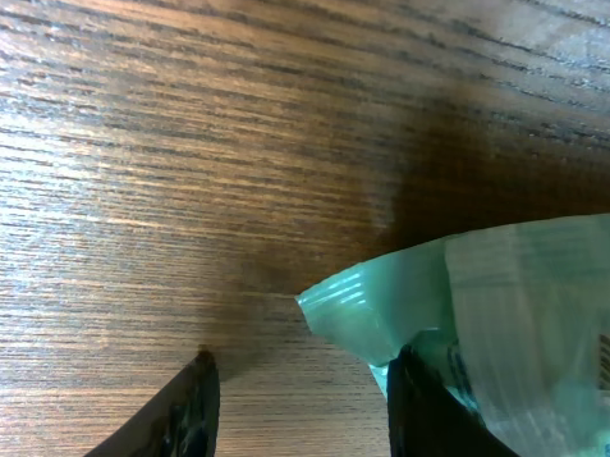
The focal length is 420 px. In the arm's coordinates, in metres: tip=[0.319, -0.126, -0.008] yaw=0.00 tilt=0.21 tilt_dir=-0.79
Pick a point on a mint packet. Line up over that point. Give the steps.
Mint packet: at (553, 310)
Going straight down, the gripper lands at: (297, 350)
Offset right in the image ≈ 0.046 m
Offset up in the image ≈ 0.026 m
Image right, in the arm's axes = (cos(yaw), sin(yaw)) = (cos(0.00), sin(0.00)) = (1.000, 0.000)
Image up, in the arm's axes = (-sin(yaw), cos(yaw)) = (0.000, 1.000)
Move = offset right · image right + offset up · image up = 0.046 · (1.000, 0.000) + 0.026 · (0.000, 1.000) = (0.046, 0.026) m
Target = tip + move = (0.319, -0.126) + (0.046, 0.026) = (0.365, -0.100) m
Length of the move = √(0.046² + 0.026²) = 0.053 m
Lined up before the move (within 0.02 m)? 0.053 ≥ 0.02, so no
